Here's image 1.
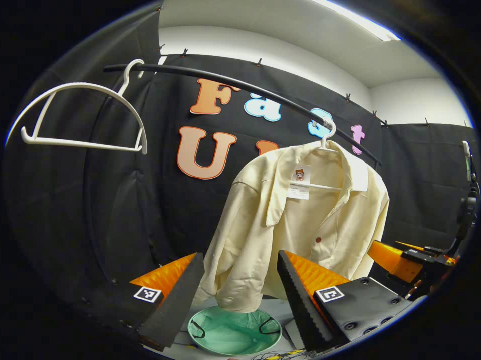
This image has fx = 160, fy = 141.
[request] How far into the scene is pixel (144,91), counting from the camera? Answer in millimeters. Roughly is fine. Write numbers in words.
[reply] Six hundred ninety-one millimetres.
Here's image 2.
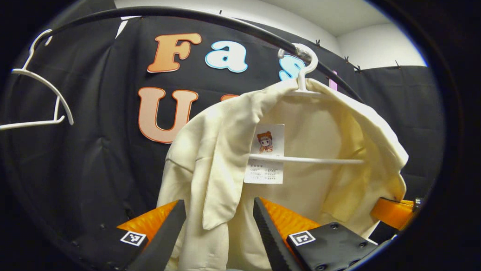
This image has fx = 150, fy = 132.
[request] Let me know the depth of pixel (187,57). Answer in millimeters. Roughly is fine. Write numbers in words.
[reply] Six hundred fifty-five millimetres.
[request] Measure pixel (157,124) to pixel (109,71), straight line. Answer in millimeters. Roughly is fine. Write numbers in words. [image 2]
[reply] Five hundred seven millimetres.
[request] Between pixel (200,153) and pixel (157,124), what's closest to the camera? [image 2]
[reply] Pixel (200,153).
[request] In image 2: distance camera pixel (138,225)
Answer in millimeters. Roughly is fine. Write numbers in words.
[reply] Sixty-four millimetres.
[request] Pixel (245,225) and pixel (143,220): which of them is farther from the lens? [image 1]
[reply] Pixel (143,220).
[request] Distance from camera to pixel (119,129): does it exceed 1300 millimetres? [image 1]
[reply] No.
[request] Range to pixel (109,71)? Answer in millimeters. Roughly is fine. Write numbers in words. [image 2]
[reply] Five hundred sixteen millimetres.
